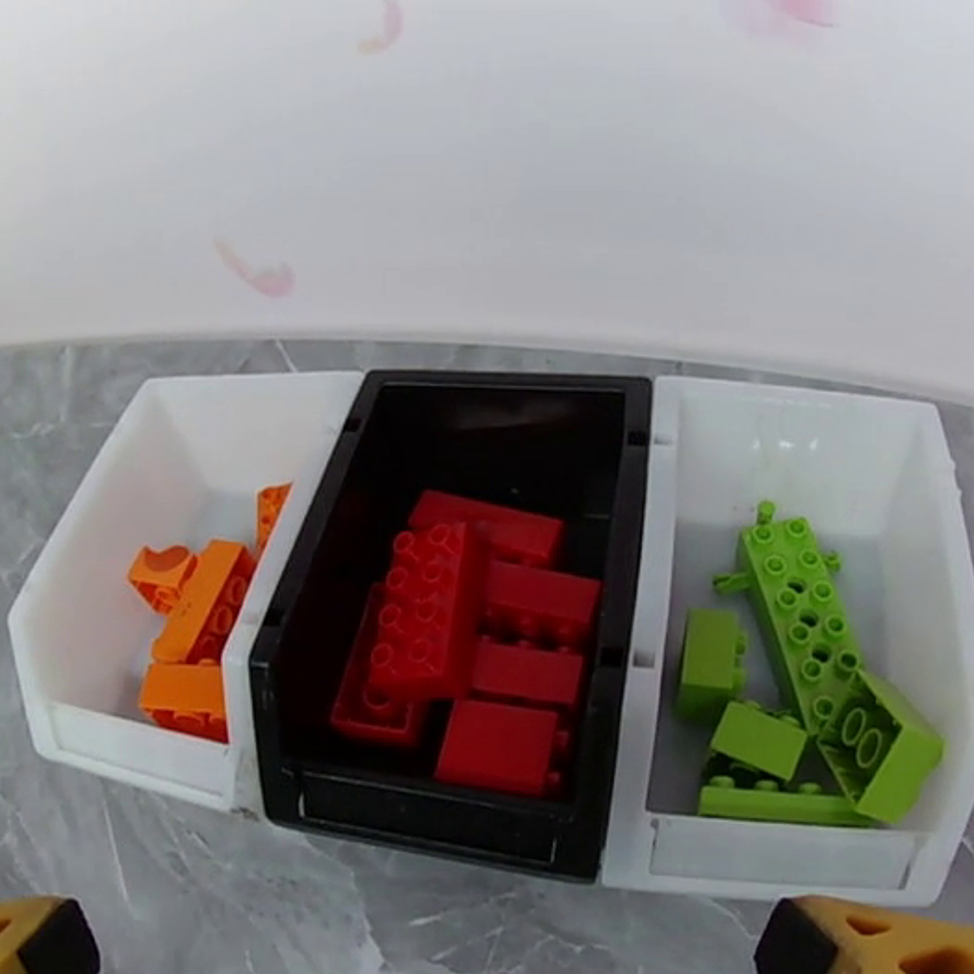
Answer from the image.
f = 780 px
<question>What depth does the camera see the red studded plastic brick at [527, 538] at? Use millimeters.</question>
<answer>312mm</answer>
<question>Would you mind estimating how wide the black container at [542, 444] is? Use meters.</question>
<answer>0.119m</answer>
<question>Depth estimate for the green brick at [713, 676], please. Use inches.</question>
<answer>10.2in</answer>
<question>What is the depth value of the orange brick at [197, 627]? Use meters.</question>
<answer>0.322m</answer>
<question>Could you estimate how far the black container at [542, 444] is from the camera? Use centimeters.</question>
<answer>32.0cm</answer>
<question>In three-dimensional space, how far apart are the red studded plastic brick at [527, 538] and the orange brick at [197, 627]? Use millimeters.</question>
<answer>143mm</answer>
